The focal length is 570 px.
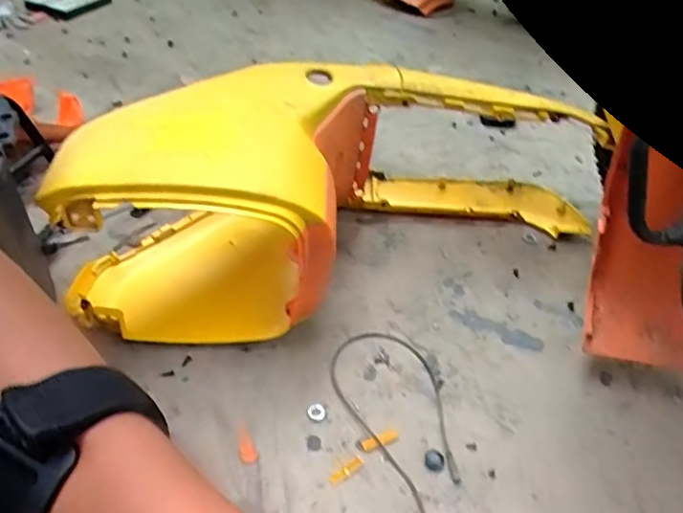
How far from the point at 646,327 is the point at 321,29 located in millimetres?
1241

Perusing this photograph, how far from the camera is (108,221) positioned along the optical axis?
904 millimetres

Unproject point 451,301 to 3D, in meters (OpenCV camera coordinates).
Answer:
(0.172, 0.070, 0.899)

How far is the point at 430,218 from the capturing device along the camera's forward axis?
1.05 meters

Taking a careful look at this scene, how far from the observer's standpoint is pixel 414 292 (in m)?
0.90

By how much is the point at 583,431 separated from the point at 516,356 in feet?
0.44

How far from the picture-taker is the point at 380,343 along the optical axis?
2.708 ft

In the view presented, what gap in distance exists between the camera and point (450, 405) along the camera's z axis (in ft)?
2.50

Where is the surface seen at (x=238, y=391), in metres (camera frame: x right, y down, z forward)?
(-0.133, 0.175, 0.744)

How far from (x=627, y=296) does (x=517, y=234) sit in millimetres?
262

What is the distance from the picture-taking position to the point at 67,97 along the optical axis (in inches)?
39.92

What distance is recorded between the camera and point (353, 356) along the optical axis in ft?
2.65

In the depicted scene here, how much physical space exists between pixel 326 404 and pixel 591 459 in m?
0.34

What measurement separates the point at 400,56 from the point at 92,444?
1.38 m

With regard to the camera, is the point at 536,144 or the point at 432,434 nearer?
the point at 432,434

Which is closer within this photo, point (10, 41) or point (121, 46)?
point (10, 41)

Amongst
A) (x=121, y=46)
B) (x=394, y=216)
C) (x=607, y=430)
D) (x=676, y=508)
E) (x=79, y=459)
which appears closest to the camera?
(x=79, y=459)

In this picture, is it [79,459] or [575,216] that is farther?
[575,216]

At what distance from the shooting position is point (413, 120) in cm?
125.6

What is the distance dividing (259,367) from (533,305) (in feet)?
1.44

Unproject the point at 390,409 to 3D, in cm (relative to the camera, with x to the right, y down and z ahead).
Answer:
(6.5, 20.0, 75.3)

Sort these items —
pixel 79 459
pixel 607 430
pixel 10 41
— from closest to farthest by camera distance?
pixel 79 459, pixel 607 430, pixel 10 41

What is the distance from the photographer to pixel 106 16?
1.41 m
